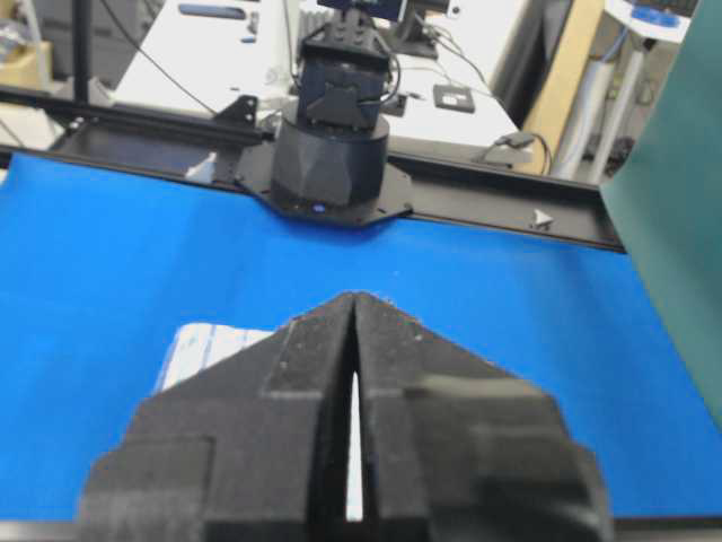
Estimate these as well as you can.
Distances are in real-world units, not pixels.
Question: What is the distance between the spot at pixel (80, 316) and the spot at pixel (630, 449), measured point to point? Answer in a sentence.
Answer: The spot at pixel (630, 449) lies at a distance from the spot at pixel (80, 316) of about 0.443m.

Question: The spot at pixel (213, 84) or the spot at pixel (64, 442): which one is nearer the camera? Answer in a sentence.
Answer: Of the spot at pixel (213, 84) and the spot at pixel (64, 442), the shallower in depth is the spot at pixel (64, 442).

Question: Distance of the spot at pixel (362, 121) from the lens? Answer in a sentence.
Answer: The estimated depth of the spot at pixel (362, 121) from the camera is 0.708m.

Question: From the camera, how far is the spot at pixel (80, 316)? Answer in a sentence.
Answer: Measured from the camera, the spot at pixel (80, 316) is 0.597m away.

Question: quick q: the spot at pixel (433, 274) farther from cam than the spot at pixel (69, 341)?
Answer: Yes.

